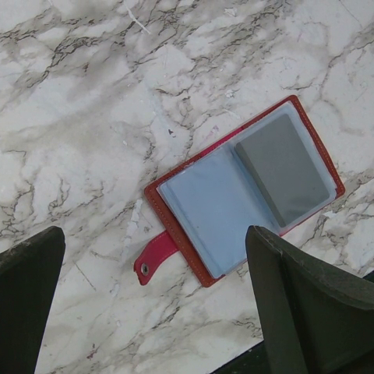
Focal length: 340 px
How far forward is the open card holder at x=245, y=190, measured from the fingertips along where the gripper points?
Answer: Something like 4.1in.
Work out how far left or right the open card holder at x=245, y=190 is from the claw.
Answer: Around 2.8in to the right.
